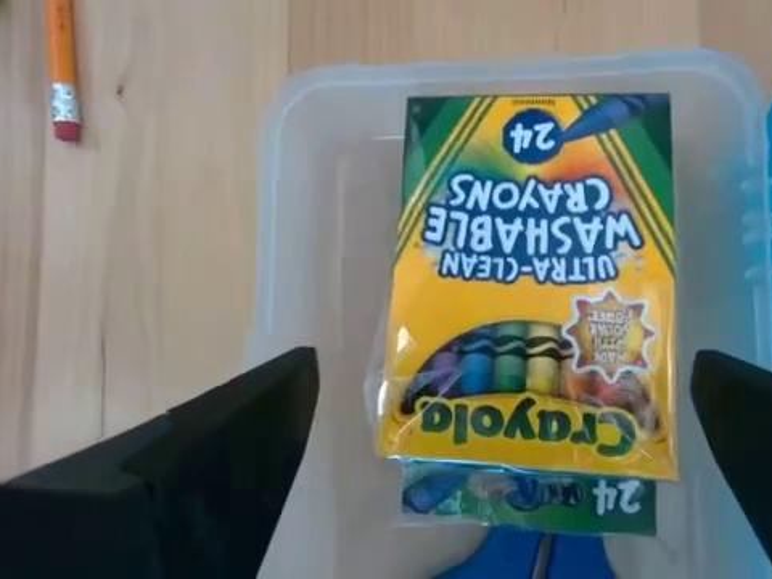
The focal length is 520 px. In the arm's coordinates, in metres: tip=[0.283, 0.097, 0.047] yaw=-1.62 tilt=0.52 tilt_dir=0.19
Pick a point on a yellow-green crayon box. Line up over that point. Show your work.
Yellow-green crayon box: at (528, 372)
Where the gripper would land: (510, 377)
Error right in the picture: about 0.004 m
Error up in the picture: about 0.001 m
Picture right, in the arm's axes = (cos(yaw), sin(yaw)) = (cos(-1.62), sin(-1.62)) = (-0.049, -0.999)
Picture up, in the arm's axes = (-sin(yaw), cos(yaw)) = (0.999, -0.049)
Move = error right * picture right + error up * picture up = 0.004 * (-0.049, -0.999) + 0.001 * (0.999, -0.049) = (0.001, -0.004) m
Goal = tip + move = (0.283, 0.097) + (0.001, -0.004) = (0.284, 0.093) m
Distance to move = sqrt(0.001^2 + (-0.004)^2) = 0.004 m
Already lined up (within 0.02 m)? 0.004 < 0.02, so yes
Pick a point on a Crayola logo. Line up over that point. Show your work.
Crayola logo: at (542, 423)
Where the gripper would land: (510, 377)
Error right in the picture: about 0.008 m
Error up in the picture: about -0.011 m
Picture right, in the arm's axes = (cos(yaw), sin(yaw)) = (cos(-1.62), sin(-1.62)) = (-0.049, -0.999)
Picture up, in the arm's axes = (-sin(yaw), cos(yaw)) = (0.999, -0.049)
Move = error right * picture right + error up * picture up = 0.008 * (-0.049, -0.999) + (-0.011) * (0.999, -0.049) = (-0.011, -0.007) m
Goal = tip + move = (0.283, 0.097) + (-0.011, -0.007) = (0.272, 0.090) m
Distance to move = sqrt((-0.011)^2 + (-0.007)^2) = 0.013 m
Already lined up (within 0.02 m)? 0.013 < 0.02, so yes
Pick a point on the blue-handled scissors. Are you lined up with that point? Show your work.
Blue-handled scissors: at (517, 554)
Where the gripper would land: (510, 377)
Error right in the picture: about 0.000 m
Error up in the picture: about -0.053 m
Picture right, in the arm's axes = (cos(yaw), sin(yaw)) = (cos(-1.62), sin(-1.62)) = (-0.049, -0.999)
Picture up, in the arm's axes = (-sin(yaw), cos(yaw)) = (0.999, -0.049)
Move = error right * picture right + error up * picture up = 0.000 * (-0.049, -0.999) + (-0.053) * (0.999, -0.049) = (-0.053, 0.003) m
Goal = tip + move = (0.283, 0.097) + (-0.053, 0.003) = (0.230, 0.100) m
Distance to move = sqrt((-0.053)^2 + 0.003^2) = 0.053 m
Lined up (within 0.02 m)? 0.053 >= 0.02, so no
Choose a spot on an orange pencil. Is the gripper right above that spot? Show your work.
Orange pencil: at (66, 119)
Where the gripper would land: (510, 377)
Error right in the picture: about -0.157 m
Error up in the picture: about 0.088 m
Picture right, in the arm's axes = (cos(yaw), sin(yaw)) = (cos(-1.62), sin(-1.62)) = (-0.049, -0.999)
Picture up, in the arm's axes = (-sin(yaw), cos(yaw)) = (0.999, -0.049)
Move = error right * picture right + error up * picture up = -0.157 * (-0.049, -0.999) + 0.088 * (0.999, -0.049) = (0.096, 0.153) m
Goal = tip + move = (0.283, 0.097) + (0.096, 0.153) = (0.379, 0.250) m
Distance to move = sqrt(0.096^2 + 0.153^2) = 0.181 m
Lined up (within 0.02 m)? 0.181 >= 0.02, so no
